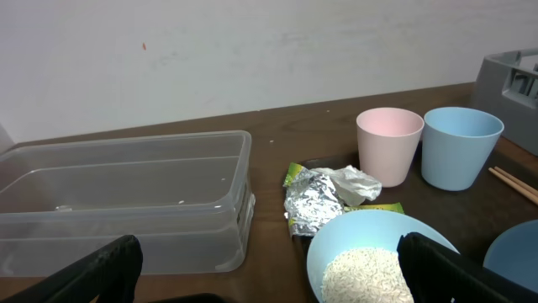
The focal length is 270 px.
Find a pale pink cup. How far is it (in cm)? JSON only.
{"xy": [389, 126], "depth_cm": 35.6}
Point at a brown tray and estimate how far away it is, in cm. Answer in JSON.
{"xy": [472, 214], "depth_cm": 30.1}
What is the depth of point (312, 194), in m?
0.297
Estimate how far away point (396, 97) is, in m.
0.597
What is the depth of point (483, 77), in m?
0.452
